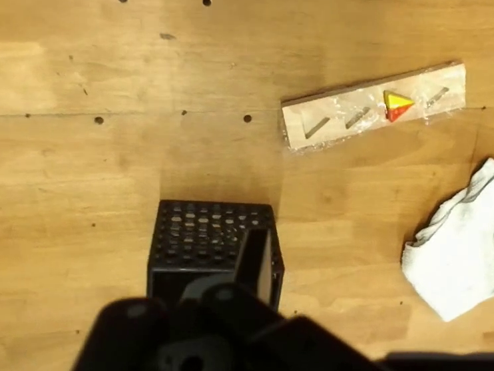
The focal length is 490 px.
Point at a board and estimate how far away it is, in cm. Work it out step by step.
Position in the image: (374, 103)
Opposite edges: (284, 127), (465, 85)
Span in the image = sqrt((465 - 284)^2 + (127 - 85)^2) = 186 px
True span ≈ 21.7 cm
Distance from the camera = focal length * true span / span in the image = 490 * 21.7 / 186 = 57.2 cm
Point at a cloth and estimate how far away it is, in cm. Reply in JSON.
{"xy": [475, 259], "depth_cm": 69.5}
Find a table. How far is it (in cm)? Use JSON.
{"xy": [342, 194], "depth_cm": 62.4}
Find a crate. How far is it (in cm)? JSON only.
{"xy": [211, 236], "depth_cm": 52.3}
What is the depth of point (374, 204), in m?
0.639
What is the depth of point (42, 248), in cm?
58.2
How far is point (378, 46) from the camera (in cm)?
54.2
